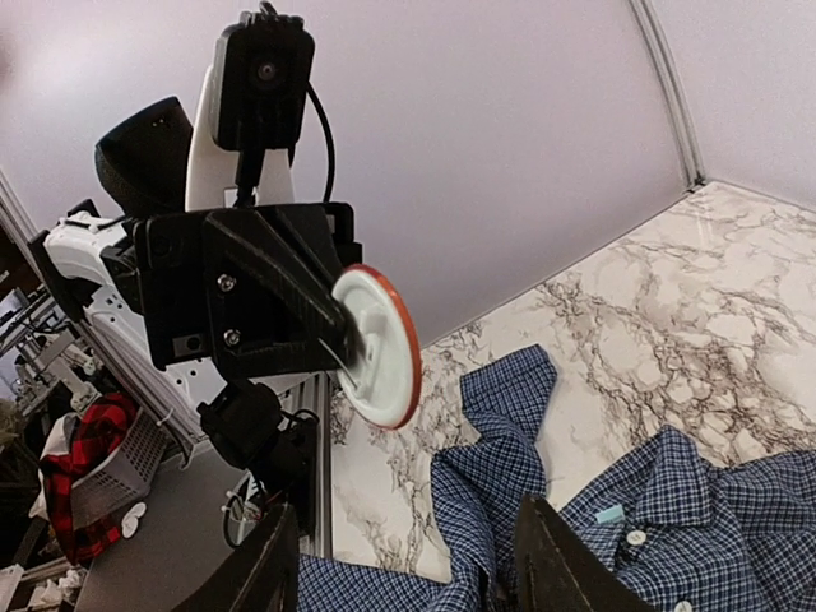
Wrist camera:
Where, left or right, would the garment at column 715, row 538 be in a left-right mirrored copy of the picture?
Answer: left
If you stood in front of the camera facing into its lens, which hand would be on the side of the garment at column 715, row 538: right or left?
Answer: left
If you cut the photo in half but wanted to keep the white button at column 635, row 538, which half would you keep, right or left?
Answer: right
